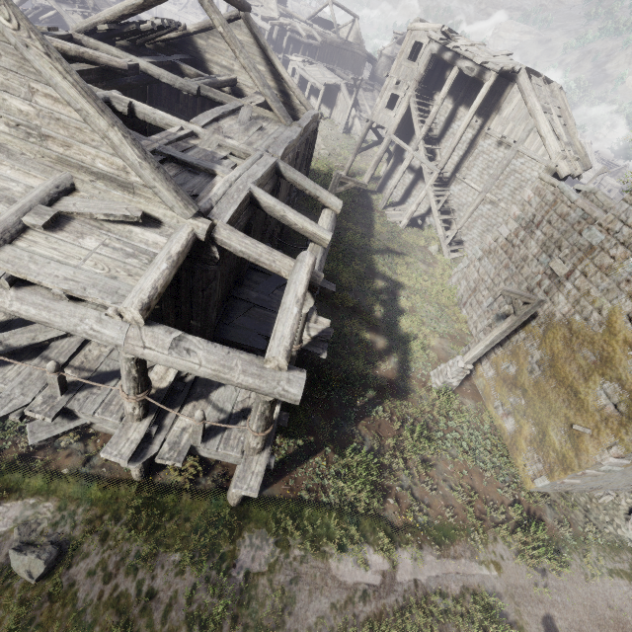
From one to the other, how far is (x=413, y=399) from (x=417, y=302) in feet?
20.5

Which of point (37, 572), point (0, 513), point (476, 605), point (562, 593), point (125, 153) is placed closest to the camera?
point (125, 153)

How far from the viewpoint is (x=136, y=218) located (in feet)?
18.3

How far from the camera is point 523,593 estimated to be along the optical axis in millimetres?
8391

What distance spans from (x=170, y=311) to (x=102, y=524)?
4921mm

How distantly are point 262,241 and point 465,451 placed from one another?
1033 cm

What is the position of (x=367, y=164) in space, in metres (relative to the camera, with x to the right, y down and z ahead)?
(4.83, -14.14, 29.47)

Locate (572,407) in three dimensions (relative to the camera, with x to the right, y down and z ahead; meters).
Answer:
(7.89, 2.81, 9.73)

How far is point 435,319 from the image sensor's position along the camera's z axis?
645 inches

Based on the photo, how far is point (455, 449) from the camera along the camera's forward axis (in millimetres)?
11078

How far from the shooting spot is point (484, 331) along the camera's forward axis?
13617 millimetres

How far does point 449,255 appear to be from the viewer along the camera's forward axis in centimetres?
2119

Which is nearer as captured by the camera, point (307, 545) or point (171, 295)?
point (171, 295)

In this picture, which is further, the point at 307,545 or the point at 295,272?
the point at 307,545

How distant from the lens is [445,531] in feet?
29.7

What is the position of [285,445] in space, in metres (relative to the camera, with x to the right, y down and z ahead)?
(-0.92, 3.97, 9.66)

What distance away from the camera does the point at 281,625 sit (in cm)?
673

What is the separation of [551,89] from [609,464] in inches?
903

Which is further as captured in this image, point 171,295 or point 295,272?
point 171,295

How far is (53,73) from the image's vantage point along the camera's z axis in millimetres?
4723

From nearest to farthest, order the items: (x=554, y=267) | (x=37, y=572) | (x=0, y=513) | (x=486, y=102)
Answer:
(x=37, y=572) < (x=0, y=513) < (x=554, y=267) < (x=486, y=102)

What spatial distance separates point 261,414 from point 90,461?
5.46 m

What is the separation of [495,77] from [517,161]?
186 inches
